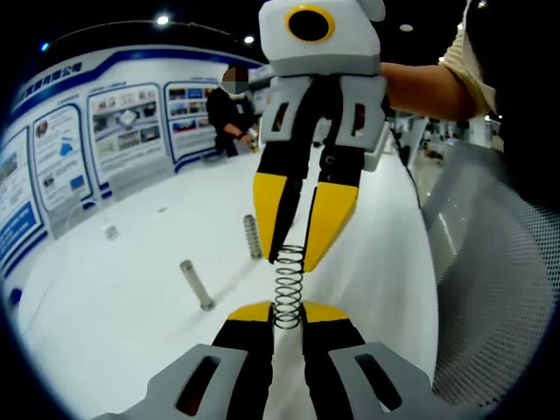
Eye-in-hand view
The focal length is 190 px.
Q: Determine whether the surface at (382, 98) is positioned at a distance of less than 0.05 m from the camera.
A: No.
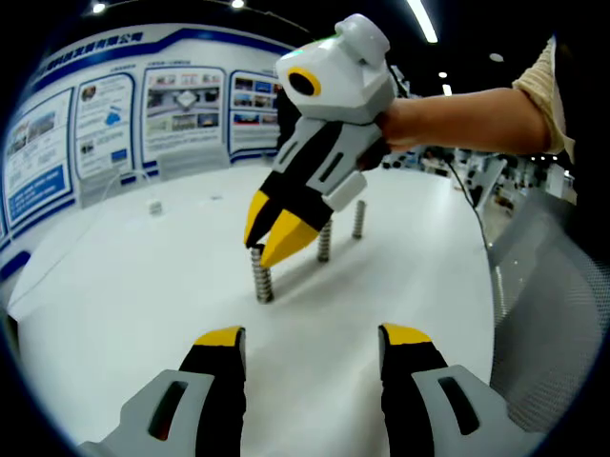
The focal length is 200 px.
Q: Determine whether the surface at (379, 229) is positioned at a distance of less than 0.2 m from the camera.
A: No.
